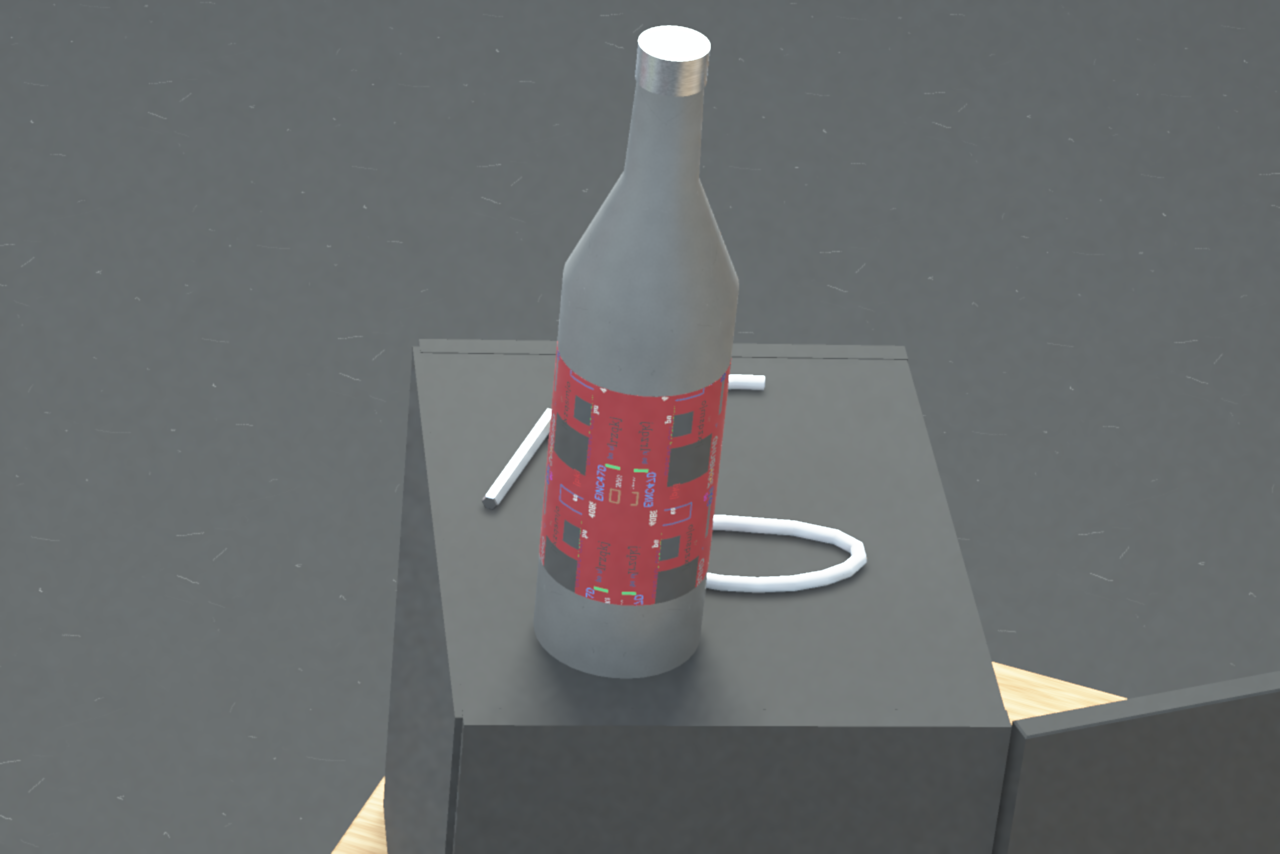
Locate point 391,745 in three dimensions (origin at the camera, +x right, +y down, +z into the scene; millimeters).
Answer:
(-128, 165, 2338)

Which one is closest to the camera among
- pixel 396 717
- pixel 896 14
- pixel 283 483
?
pixel 396 717

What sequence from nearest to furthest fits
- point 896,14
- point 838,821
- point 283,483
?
point 838,821
point 283,483
point 896,14

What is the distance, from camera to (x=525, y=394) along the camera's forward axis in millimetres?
2207

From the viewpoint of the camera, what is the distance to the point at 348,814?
11.051ft

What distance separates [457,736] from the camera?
1.990 m

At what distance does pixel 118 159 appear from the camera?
4.144 m

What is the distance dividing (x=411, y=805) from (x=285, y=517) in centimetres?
149.2

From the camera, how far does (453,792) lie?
2.007 metres

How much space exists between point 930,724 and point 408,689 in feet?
1.092

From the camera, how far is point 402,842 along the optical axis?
2260 mm

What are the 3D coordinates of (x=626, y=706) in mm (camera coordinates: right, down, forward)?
(-6, 124, 2001)

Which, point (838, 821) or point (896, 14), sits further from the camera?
point (896, 14)

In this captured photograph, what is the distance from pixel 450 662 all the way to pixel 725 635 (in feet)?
0.421

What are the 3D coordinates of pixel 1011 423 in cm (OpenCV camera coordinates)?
(32.0, -0.3, 389.5)

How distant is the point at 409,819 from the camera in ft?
7.282

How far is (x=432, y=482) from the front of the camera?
2.136m

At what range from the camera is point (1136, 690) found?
3.582 metres

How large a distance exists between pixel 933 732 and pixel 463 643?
21.4 cm

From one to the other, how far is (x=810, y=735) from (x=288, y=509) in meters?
1.733

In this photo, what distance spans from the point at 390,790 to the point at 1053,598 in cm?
141.8

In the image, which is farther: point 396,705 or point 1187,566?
point 1187,566
